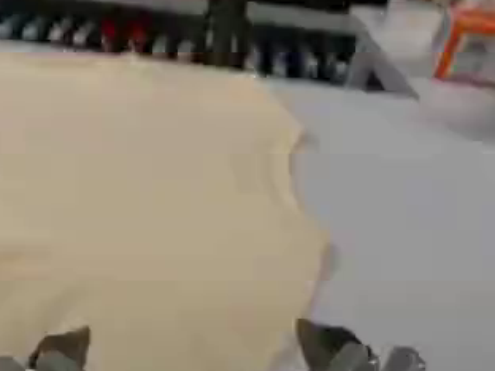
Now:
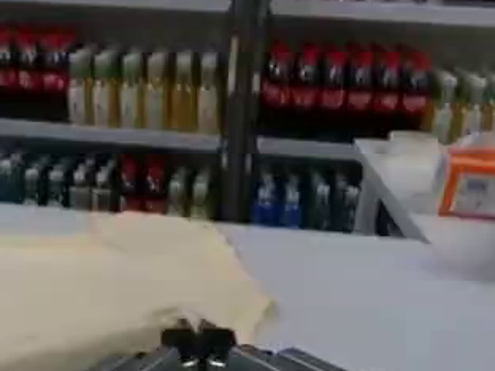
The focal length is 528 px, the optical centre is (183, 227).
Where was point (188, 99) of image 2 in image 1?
out of view
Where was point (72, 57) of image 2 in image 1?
out of view
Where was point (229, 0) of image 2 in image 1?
out of view
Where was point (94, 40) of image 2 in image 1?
out of view
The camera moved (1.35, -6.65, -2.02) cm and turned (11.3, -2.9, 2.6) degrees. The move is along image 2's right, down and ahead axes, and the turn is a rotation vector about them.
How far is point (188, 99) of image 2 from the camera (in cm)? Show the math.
In image 1: out of view, so can't triangulate
Depth: about 144.0 cm
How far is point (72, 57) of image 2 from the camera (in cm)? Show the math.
In image 1: out of view, so can't triangulate
Depth: about 144.2 cm
